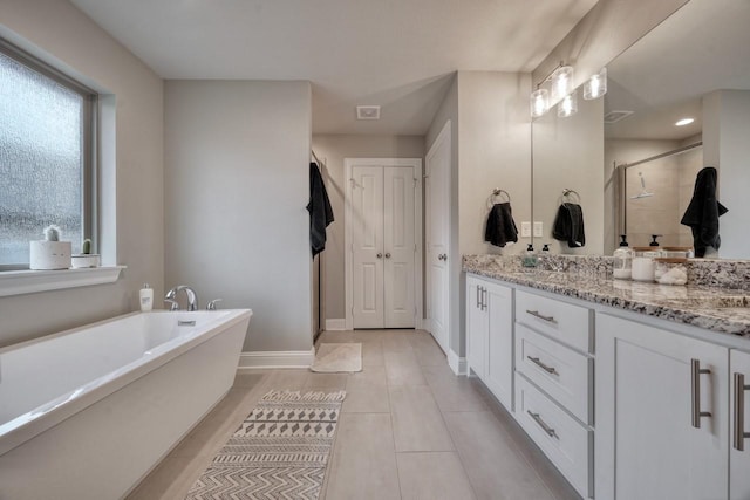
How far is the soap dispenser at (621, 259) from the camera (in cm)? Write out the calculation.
Edges: (623, 234), (621, 279)
Actual span ~ 22.3 cm
Span in the image = sqrt((623 - 621)**2 + (279 - 234)**2) = 45 px
Focal length ~ 310 px
Distance = focal length * actual span / span in the image = 310 * 22.3 / 45 = 153.6 cm
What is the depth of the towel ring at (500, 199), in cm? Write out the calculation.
Edges: (487, 201), (511, 201)
Actual span ~ 18.7 cm
Span in the image = 511 - 487 = 24 px
Distance = focal length * actual span / span in the image = 310 * 18.7 / 24 = 241.5 cm
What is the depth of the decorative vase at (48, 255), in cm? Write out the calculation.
Edges: (29, 254), (71, 254)
Actual span ~ 21.9 cm
Span in the image = 71 - 29 = 42 px
Distance = focal length * actual span / span in the image = 310 * 21.9 / 42 = 161.6 cm
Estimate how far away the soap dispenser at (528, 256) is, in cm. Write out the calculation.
Edges: (529, 243), (529, 267)
Actual span ~ 17.7 cm
Span in the image = 267 - 243 = 24 px
Distance = focal length * actual span / span in the image = 310 * 17.7 / 24 = 228.6 cm
